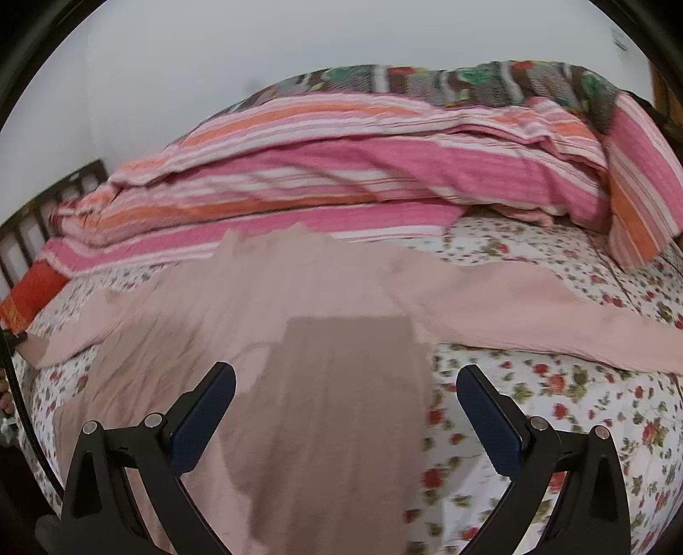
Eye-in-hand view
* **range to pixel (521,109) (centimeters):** 29.9
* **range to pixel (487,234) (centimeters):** 33.7
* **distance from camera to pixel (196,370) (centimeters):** 19.4
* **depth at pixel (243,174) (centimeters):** 37.7
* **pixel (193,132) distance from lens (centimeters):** 40.2
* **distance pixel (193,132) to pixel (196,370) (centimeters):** 48.4
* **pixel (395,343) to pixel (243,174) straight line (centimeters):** 36.0
